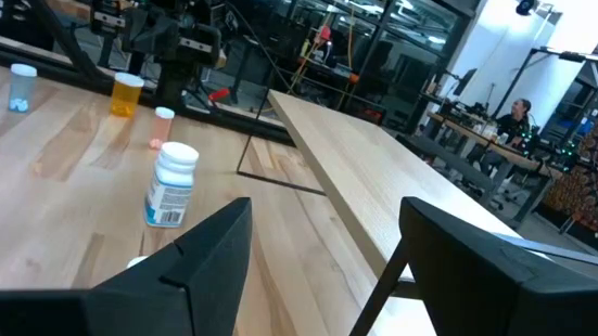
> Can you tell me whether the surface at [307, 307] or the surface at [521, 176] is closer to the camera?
surface at [307, 307]
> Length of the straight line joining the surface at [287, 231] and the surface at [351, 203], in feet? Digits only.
0.8
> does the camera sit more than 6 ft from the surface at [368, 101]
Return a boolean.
true
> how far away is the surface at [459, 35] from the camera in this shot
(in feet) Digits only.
13.9
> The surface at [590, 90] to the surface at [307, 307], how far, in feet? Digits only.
16.1
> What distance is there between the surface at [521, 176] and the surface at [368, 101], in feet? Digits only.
5.6
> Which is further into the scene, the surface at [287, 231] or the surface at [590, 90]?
surface at [590, 90]
